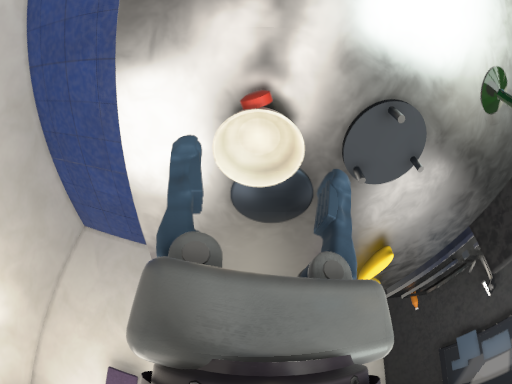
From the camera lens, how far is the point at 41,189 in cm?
122.1

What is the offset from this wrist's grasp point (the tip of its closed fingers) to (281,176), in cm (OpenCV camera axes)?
(2.9, -0.5, 15.2)

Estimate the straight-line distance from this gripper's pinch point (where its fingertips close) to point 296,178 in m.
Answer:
0.199

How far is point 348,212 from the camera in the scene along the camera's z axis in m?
0.101

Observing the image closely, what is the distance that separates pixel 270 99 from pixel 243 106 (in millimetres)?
31

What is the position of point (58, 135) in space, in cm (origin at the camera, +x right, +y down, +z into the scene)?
(-164.8, -47.2, 115.3)

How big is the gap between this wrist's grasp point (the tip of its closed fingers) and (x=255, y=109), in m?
0.110

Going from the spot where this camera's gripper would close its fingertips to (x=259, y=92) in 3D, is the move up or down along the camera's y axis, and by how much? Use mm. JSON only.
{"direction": "up", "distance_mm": 94}

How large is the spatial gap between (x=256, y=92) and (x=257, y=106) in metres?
0.022

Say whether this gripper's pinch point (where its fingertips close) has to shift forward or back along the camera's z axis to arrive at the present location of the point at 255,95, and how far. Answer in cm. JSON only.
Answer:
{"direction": "forward", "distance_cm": 8.8}

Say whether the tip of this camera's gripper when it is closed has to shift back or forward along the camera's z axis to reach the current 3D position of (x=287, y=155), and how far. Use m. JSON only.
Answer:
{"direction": "forward", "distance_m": 0.154}

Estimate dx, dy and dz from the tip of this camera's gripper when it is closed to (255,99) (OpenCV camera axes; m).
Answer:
(-0.005, -0.083, 0.086)

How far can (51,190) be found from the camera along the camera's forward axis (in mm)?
1373

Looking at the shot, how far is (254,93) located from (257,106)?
0.064 feet

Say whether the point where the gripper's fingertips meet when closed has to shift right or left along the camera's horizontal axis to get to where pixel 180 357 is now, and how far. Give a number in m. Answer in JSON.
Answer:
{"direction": "left", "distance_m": 0.020}

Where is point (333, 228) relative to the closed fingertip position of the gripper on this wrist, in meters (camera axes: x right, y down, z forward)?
(0.031, 0.032, -0.030)

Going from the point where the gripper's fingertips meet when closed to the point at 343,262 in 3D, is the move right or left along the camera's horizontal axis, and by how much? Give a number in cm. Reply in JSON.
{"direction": "right", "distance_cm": 3.0}

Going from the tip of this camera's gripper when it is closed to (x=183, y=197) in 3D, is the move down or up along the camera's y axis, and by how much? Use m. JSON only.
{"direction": "down", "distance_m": 0.018}

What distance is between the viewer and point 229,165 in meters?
0.274

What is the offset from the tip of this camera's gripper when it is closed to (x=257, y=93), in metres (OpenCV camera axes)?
(-0.003, -0.092, 0.090)
